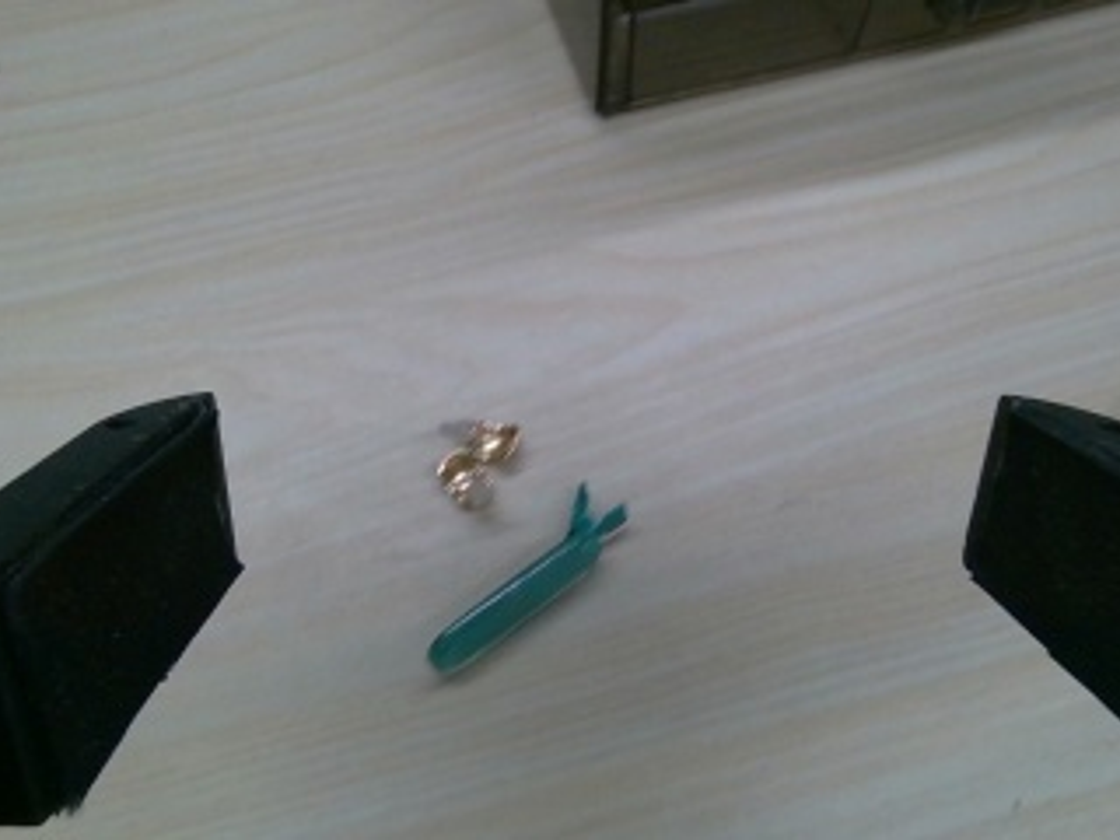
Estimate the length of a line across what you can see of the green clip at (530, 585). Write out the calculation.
Real size ≈ 4.9 cm
Endpoints: (446, 675), (598, 515)
Size in the image = sqrt((598 - 446)^2 + (675 - 515)^2) = 221 px
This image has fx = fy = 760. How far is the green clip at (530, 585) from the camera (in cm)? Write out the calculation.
Depth = focal length * real size / size in the image = 760 * 4.9 / 221 = 16.9 cm
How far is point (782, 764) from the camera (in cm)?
15.8
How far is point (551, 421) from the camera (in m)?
0.19
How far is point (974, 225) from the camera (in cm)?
20.9
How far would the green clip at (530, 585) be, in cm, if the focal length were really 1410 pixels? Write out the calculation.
Depth = focal length * real size / size in the image = 1410 * 4.9 / 221 = 31.3 cm
